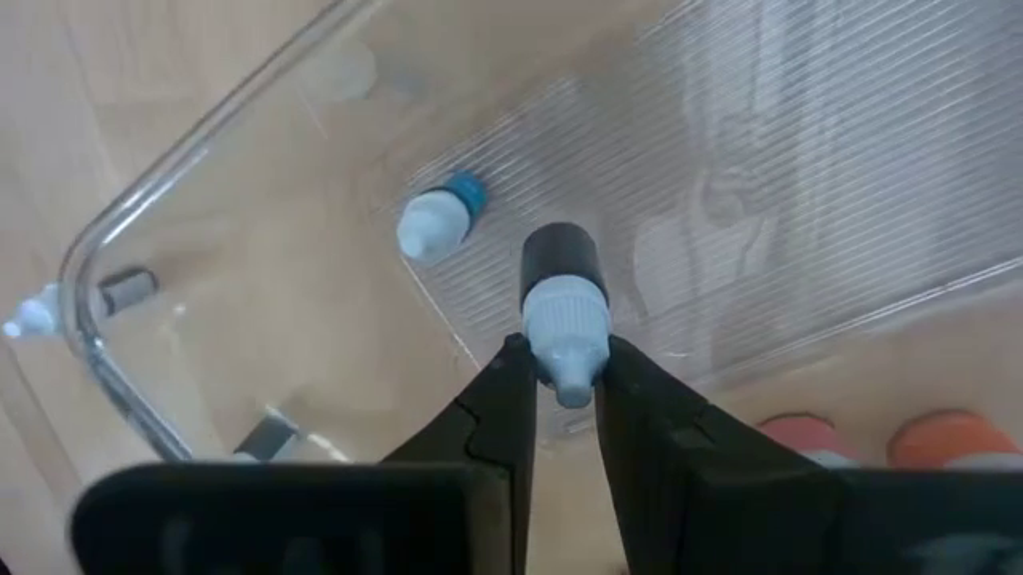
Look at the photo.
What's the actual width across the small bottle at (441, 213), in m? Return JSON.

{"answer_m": 0.019}

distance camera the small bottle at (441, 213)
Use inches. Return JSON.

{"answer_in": 5.9}

